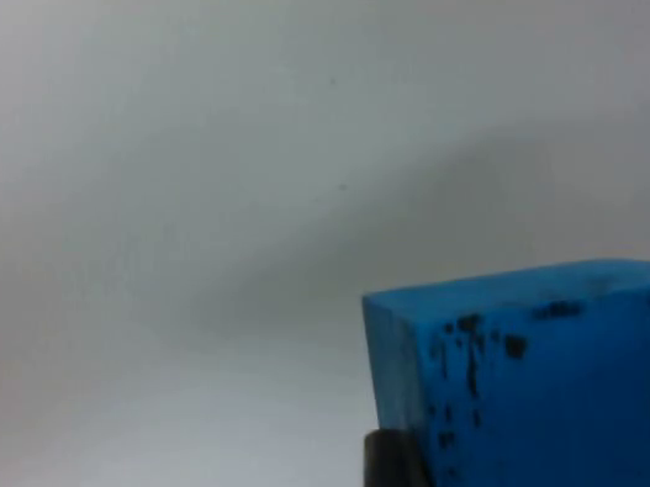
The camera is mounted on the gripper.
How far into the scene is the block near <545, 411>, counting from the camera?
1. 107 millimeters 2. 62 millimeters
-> 1.
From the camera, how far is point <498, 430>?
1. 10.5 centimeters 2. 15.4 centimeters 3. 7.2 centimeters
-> 1.
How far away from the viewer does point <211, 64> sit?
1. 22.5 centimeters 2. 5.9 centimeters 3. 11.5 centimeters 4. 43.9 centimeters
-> 1.
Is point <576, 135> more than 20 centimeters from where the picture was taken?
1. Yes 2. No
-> 1.
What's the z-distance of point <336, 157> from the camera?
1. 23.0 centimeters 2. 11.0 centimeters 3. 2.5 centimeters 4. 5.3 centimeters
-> 1.
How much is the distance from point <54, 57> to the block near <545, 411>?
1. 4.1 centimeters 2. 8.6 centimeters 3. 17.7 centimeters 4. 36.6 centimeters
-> 3.
